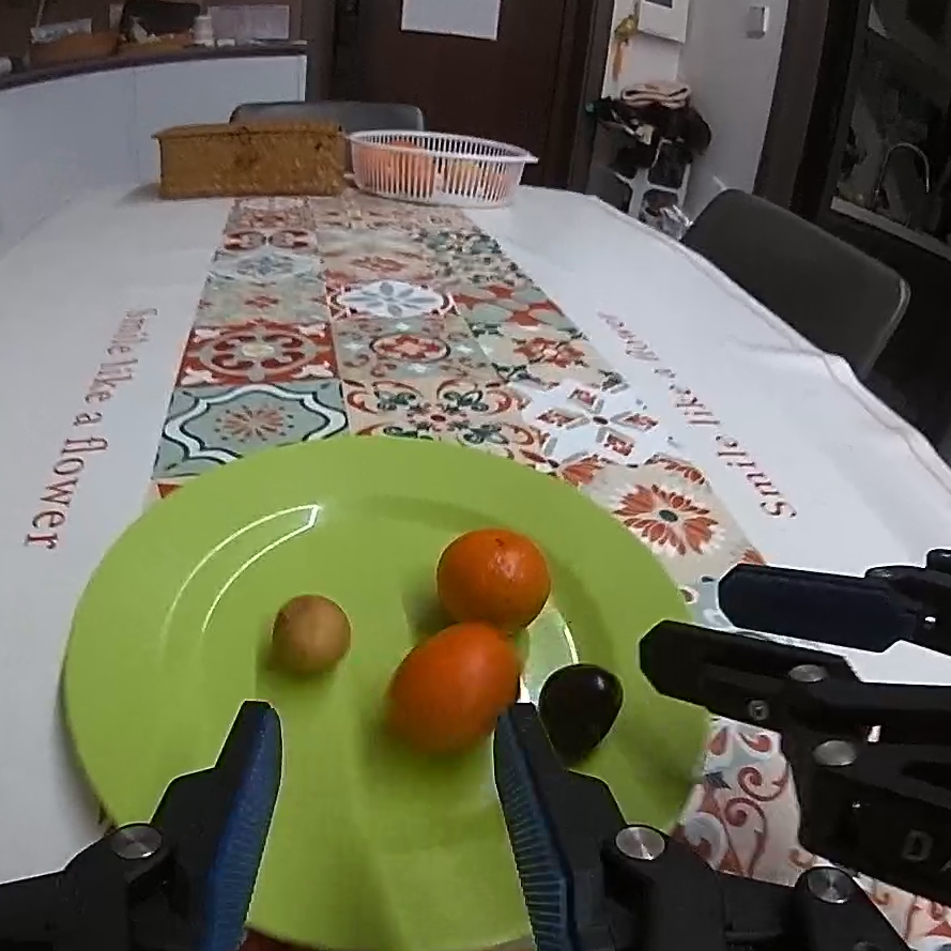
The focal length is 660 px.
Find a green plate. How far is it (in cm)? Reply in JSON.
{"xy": [385, 856], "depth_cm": 16.5}
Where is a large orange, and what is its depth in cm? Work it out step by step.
Location: (450, 687)
Edges: (408, 743), (498, 631)
Size in pixels = sqrt((498 - 408)^2 + (743 - 631)^2) = 144 px
True size: about 4.3 cm
Depth = focal length * true size / size in pixels = 660 * 4.3 / 144 = 19.7 cm
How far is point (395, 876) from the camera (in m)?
0.159
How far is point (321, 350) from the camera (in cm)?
41.1
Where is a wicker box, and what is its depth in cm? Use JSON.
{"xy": [208, 160], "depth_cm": 74.1}
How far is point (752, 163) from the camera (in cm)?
142.7
